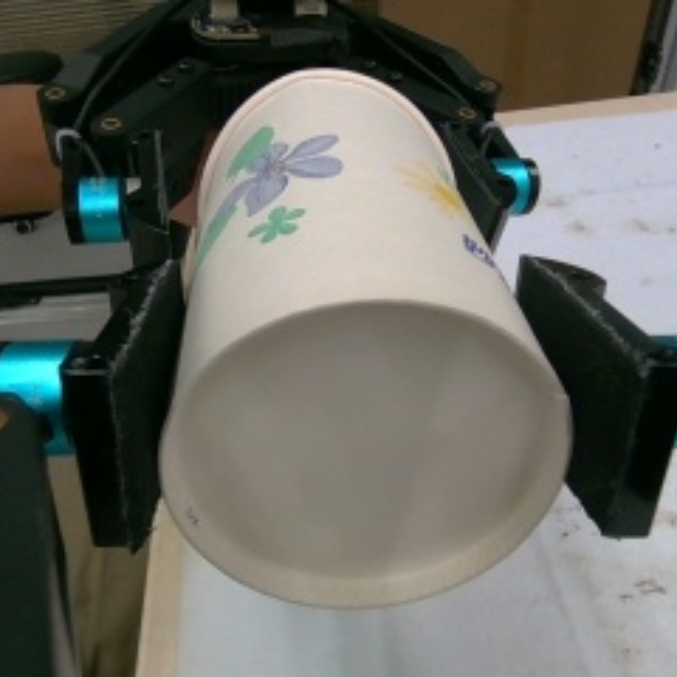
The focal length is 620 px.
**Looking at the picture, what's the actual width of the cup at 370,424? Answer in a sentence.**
To grasp the cup at 370,424, the gripper must open about 4.8 cm.

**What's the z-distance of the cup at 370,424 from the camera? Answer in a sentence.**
Looking through the camera, the cup at 370,424 is about 7.7 cm away.

